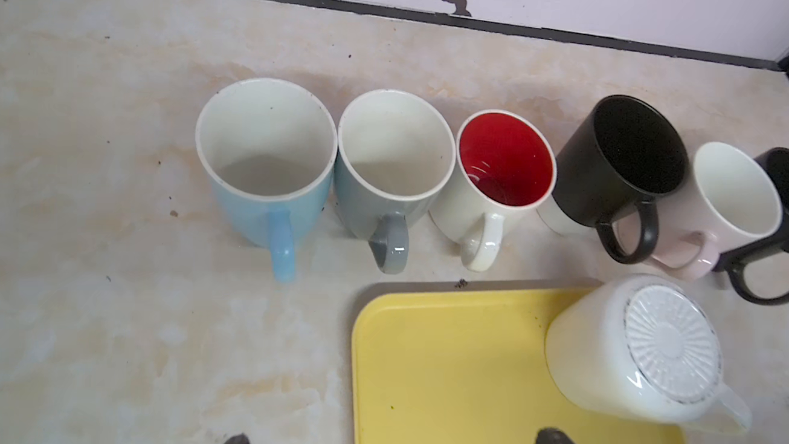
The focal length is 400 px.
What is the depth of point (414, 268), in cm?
34.8
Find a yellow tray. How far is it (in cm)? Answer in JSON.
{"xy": [456, 394], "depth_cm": 31.1}
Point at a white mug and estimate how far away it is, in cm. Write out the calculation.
Pixel: (634, 346)
Edge pixels: (642, 420), (664, 279)
Size in the image = √((664 - 642)² + (420 - 279)²) = 143 px
True size ≈ 9.1 cm
Depth = focal length × true size / size in the image = 400 × 9.1 / 143 = 25.5 cm
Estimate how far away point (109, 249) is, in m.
0.30
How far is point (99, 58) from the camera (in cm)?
35.6
